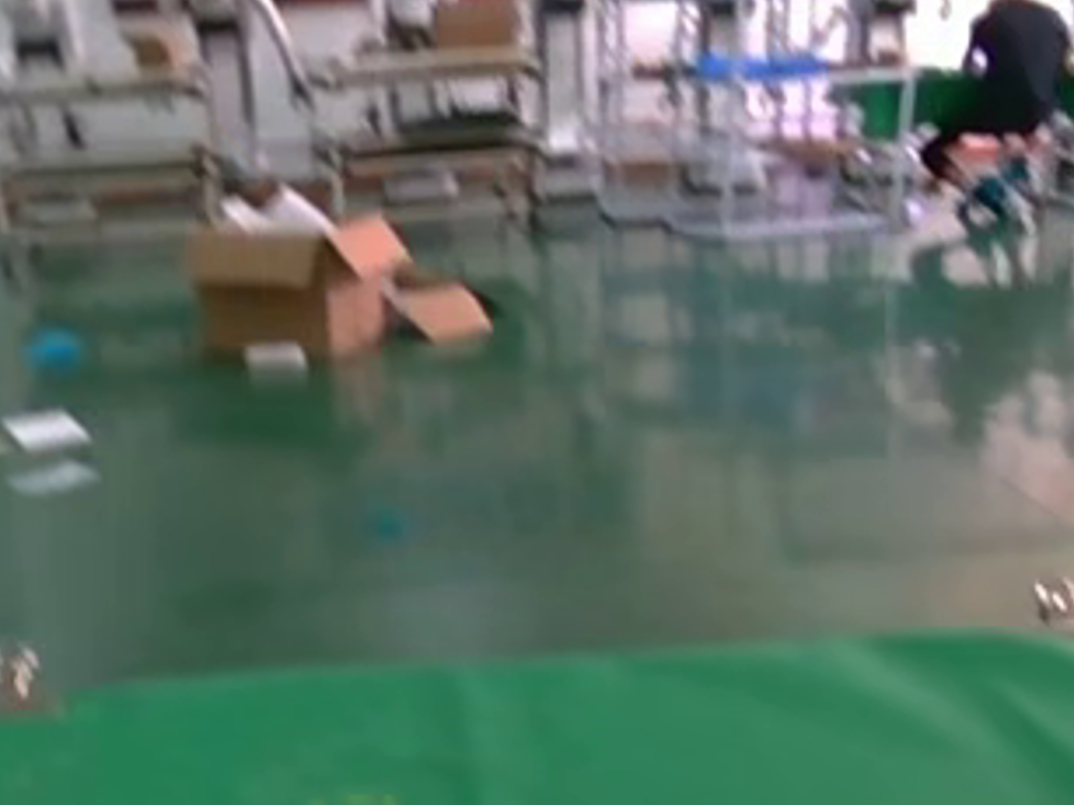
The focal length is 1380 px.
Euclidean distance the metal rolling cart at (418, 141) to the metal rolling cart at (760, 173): 1676 millimetres.
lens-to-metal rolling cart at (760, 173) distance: 6659 millimetres.
